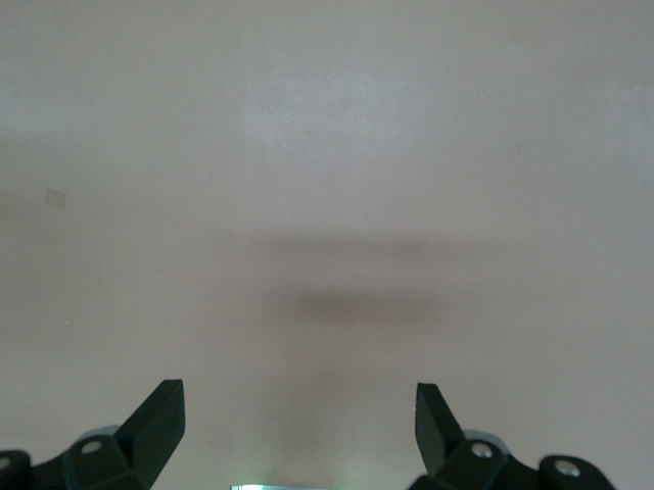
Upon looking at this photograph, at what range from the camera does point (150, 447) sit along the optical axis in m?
0.12

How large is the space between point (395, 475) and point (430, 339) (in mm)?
245

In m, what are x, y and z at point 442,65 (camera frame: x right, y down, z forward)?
(0.148, -0.236, 0.512)

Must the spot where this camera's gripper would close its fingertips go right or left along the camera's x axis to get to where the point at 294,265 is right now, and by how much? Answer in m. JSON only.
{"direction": "left", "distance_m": 0.040}

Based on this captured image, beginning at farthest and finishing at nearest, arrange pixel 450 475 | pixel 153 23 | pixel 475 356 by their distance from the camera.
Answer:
1. pixel 475 356
2. pixel 153 23
3. pixel 450 475

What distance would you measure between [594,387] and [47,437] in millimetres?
882

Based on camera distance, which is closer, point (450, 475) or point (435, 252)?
point (450, 475)

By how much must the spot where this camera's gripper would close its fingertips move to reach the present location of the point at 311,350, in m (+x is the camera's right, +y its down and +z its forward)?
(-0.017, 0.099, 0.438)

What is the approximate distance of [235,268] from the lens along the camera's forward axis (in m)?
0.58

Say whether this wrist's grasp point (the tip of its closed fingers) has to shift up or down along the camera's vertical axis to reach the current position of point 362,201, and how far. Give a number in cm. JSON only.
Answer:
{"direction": "up", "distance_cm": 12.3}

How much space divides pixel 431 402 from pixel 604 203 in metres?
0.55

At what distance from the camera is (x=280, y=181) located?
0.55m

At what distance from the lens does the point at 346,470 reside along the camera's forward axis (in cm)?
64.4

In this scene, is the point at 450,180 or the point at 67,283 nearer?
the point at 450,180

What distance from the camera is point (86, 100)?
0.54 metres

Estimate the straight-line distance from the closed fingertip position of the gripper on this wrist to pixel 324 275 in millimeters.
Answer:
413

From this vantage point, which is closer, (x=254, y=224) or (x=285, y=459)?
(x=254, y=224)

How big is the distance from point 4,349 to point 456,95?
78.3cm

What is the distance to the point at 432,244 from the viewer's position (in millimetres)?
561

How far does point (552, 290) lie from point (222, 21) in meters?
0.59

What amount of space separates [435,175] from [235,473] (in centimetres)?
57.6

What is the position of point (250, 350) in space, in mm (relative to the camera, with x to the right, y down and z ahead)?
(-121, 160, 607)

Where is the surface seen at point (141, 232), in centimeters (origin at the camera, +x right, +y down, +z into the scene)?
(-27.5, -2.1, 57.6)

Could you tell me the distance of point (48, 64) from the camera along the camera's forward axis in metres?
0.53

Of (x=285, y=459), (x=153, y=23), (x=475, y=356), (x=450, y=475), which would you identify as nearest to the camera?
(x=450, y=475)

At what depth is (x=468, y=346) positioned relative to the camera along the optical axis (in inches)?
23.21

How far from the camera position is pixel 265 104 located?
0.53 meters
